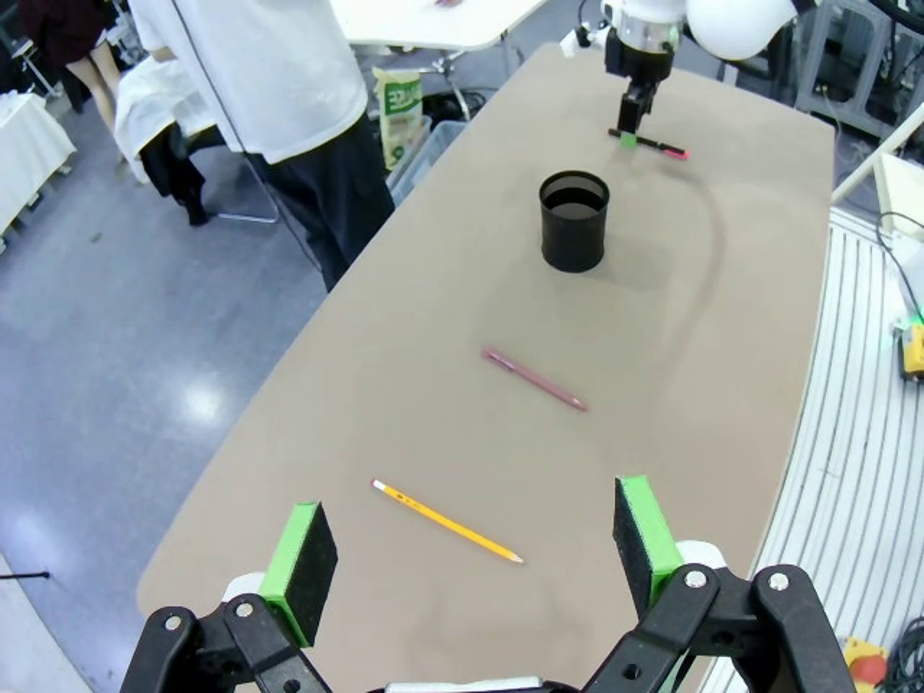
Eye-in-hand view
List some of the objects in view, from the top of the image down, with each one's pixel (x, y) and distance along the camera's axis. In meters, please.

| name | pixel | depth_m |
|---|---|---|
| green and white bag | [399, 94] | 1.815 |
| grey plastic bin | [443, 134] | 2.030 |
| black cylindrical cup | [575, 204] | 0.633 |
| pink pen | [491, 354] | 0.609 |
| white table | [464, 412] | 0.583 |

